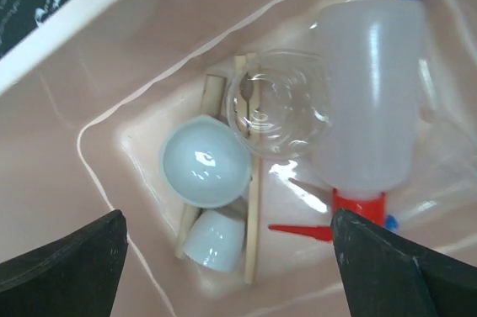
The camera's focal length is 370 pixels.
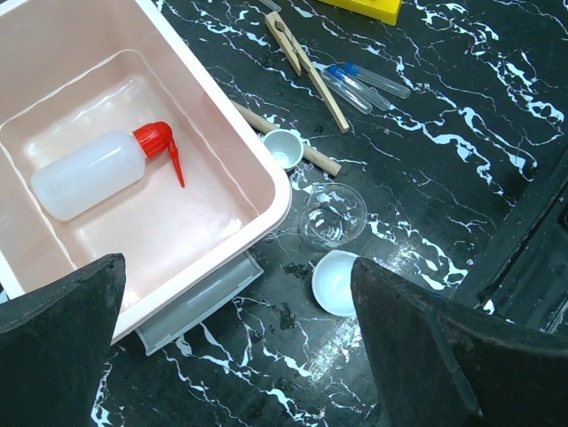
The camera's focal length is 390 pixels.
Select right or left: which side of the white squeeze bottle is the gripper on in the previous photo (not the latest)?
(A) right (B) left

(B) left

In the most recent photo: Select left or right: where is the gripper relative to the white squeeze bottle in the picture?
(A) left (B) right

(B) right

